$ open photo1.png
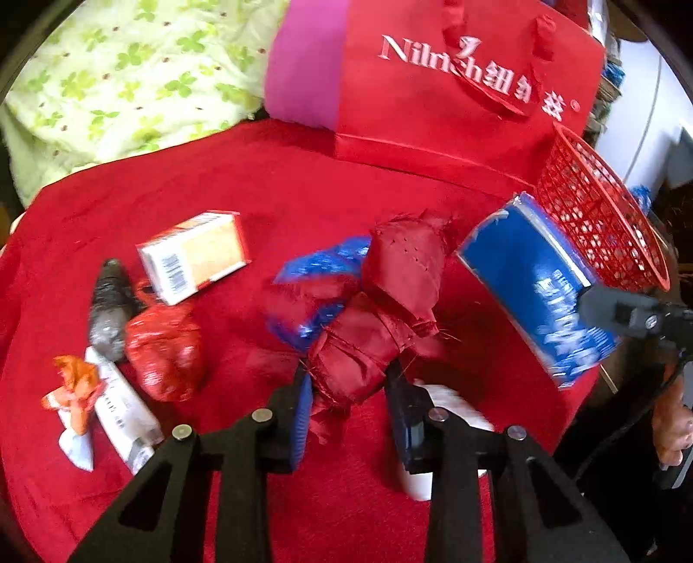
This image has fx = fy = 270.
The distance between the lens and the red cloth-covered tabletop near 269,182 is 32cm.
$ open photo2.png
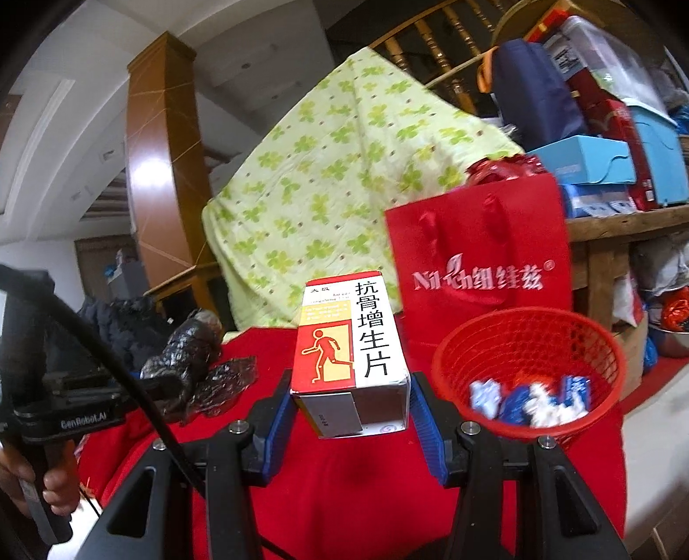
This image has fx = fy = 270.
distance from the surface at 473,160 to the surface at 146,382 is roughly 78cm
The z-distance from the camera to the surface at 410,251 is 52cm.
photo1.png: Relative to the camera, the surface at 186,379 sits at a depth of 15cm.
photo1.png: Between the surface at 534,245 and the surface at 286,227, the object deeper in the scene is the surface at 286,227.
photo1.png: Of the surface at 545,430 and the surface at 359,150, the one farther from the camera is the surface at 359,150.
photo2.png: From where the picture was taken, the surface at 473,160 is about 61cm away.
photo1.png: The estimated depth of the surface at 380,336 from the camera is 11cm.
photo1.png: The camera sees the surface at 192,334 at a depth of 16cm.
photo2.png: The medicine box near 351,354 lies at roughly 11cm from the camera.
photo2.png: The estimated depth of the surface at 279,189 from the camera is 127cm.
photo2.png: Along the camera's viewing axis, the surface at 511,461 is 6cm out.
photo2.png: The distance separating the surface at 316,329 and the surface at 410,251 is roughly 43cm.
